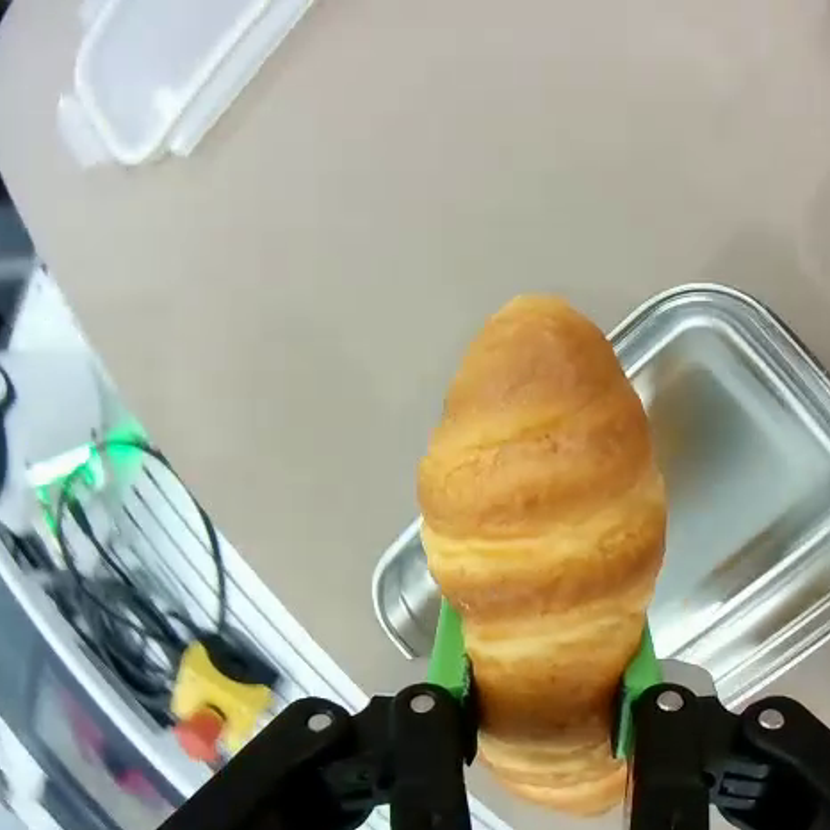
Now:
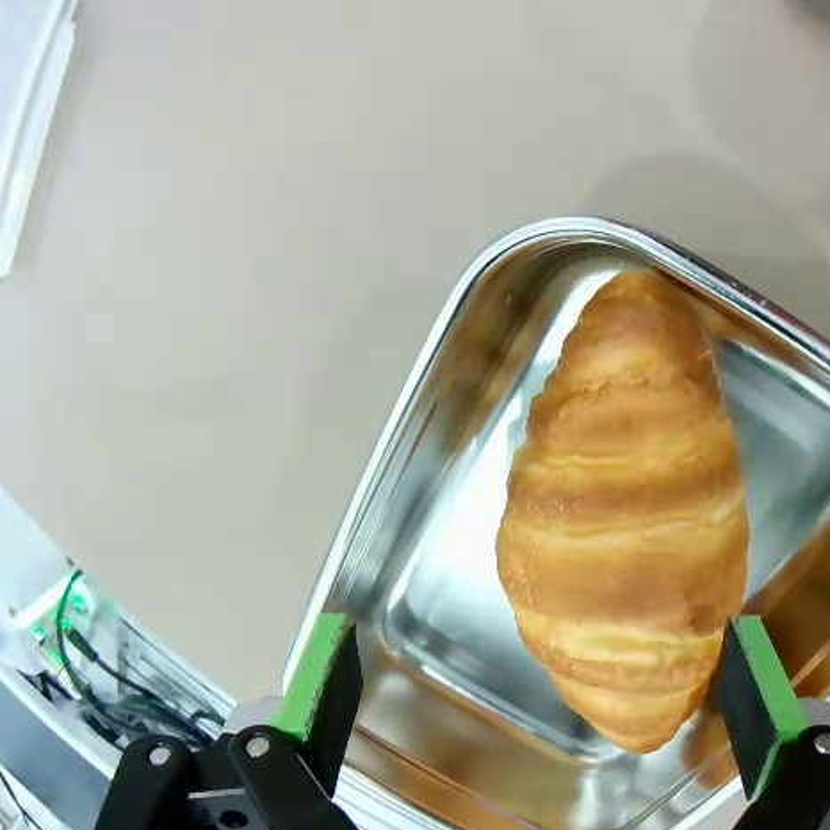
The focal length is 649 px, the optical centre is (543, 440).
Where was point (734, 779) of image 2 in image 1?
hidden
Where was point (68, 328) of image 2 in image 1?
[233, 226]
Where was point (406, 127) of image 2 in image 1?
[599, 176]
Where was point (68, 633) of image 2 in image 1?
[70, 502]
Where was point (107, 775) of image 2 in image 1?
[55, 649]
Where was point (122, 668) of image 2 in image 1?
[109, 551]
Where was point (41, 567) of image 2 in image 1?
[60, 430]
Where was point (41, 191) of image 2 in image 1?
[245, 102]
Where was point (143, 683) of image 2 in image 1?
[125, 571]
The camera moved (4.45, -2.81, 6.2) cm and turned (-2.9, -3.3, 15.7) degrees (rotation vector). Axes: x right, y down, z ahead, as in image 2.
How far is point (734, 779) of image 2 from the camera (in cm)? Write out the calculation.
In image 1: hidden, so can't triangulate
Depth by eye ~ 16.0 cm
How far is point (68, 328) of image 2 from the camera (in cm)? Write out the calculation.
In image 1: (233, 226)
Lens distortion: too large to triangulate
Depth by eye ~ 22.5 cm
